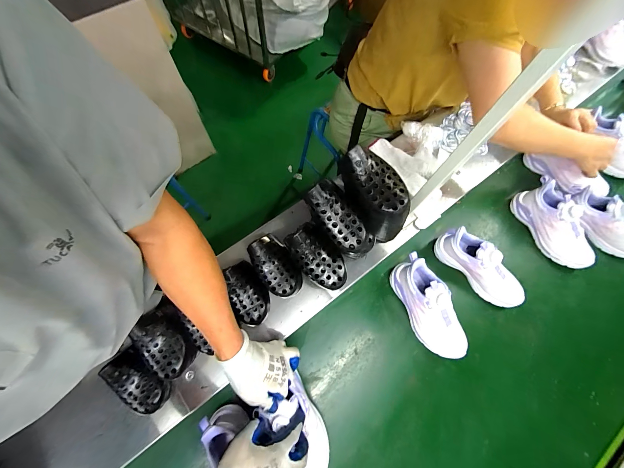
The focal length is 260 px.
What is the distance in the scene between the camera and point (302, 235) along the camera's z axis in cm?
47.6

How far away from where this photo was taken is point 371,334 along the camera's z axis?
582 mm

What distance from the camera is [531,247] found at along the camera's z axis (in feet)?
2.247

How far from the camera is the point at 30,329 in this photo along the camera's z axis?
20.5 centimetres

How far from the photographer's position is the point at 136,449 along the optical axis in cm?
47.8

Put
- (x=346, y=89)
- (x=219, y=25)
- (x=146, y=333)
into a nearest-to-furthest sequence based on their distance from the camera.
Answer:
(x=146, y=333) → (x=346, y=89) → (x=219, y=25)

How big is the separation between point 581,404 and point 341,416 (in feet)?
1.687

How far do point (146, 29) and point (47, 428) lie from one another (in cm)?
121.7

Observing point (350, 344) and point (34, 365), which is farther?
point (350, 344)

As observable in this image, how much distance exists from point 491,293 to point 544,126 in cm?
36.0

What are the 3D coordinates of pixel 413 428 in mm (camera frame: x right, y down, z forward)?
(209, 398, 539)

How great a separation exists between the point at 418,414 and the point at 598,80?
114.9 centimetres

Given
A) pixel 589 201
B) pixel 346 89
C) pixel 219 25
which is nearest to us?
pixel 589 201

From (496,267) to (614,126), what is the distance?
0.556 meters

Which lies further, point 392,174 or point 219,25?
point 219,25

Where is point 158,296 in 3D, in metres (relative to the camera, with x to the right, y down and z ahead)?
(-0.311, 0.126, 0.532)

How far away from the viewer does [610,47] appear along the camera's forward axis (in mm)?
825

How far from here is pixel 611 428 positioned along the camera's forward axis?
54.8 centimetres

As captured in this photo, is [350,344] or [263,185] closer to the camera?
[350,344]

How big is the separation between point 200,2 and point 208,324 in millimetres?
2473

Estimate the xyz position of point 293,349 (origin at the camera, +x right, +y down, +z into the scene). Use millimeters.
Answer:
(-33, 213, 485)

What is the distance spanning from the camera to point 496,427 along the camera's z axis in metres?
0.547

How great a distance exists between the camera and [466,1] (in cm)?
49.3
